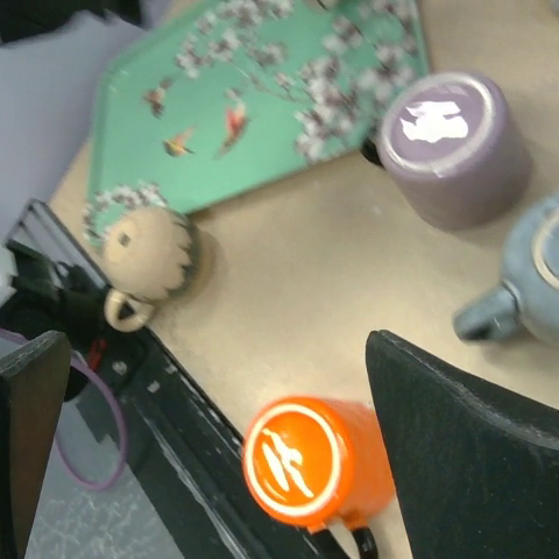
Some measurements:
Q1. Does the end effector need a leftward or rightward shift to align with the handle at column 132, row 323?
A1. Pretty sure it's left.

Q2. Does the end effector need a leftward or rightward shift to align with the mug at column 317, row 471?
A2. Pretty sure it's right.

Q3. Tell me how much farther the gripper must advance to line up with the mug at column 317, row 471.
A3. 2.7 cm more.

Q4. By how much should the gripper move forward to bring its tips level with the handle at column 132, row 323?
A4. Close to 23.1 cm.

